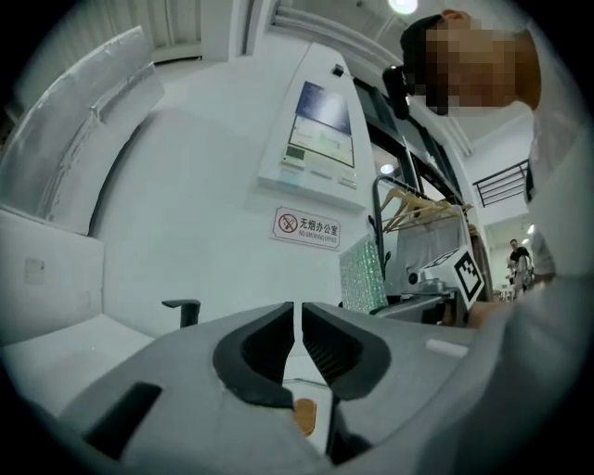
The distance between the lens and the surface at x=185, y=151 is 39.9 centimetres.
Comparing how far the surface at x=245, y=234 and the surface at x=356, y=298 are from the camera, the nearer is the surface at x=356, y=298.
Looking through the camera, the surface at x=241, y=226 is about 42.0 centimetres away.
